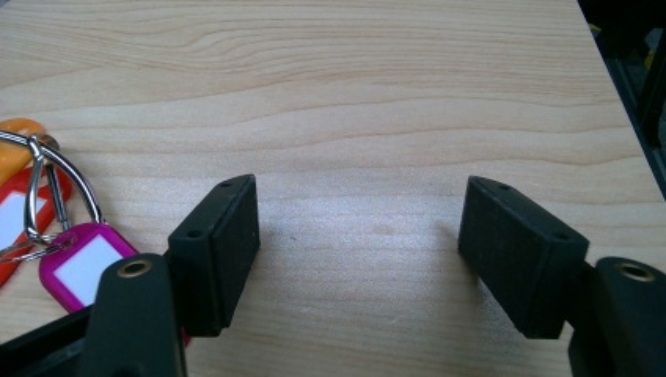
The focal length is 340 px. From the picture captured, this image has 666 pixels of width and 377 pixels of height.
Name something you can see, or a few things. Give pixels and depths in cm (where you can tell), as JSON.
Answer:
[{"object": "metal ring", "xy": [54, 178]}, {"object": "magenta tag", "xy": [77, 266], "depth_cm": 9.3}]

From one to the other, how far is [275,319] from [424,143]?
0.08 meters

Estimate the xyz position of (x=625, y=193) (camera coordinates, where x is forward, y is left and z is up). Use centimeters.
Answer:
(11.8, -10.2, -0.2)

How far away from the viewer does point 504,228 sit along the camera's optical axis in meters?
0.07

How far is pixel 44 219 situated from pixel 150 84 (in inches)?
2.48

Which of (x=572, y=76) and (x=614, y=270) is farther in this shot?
(x=572, y=76)

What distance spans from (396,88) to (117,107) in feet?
0.36

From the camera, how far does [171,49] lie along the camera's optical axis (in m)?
0.15

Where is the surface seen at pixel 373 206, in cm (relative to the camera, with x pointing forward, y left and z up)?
(11.4, -1.4, -0.6)

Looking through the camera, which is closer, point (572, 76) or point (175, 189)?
point (175, 189)

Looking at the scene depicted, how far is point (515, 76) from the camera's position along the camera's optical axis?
0.468 ft

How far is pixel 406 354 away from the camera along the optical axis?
0.09 m

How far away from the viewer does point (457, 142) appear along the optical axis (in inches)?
4.99

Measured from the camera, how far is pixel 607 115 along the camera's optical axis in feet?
0.44

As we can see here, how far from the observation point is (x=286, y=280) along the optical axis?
0.337 feet

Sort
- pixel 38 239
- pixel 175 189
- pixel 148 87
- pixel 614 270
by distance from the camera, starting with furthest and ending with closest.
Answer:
pixel 148 87, pixel 175 189, pixel 38 239, pixel 614 270

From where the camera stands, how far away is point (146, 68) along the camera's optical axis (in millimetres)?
142

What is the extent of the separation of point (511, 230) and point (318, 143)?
73 millimetres
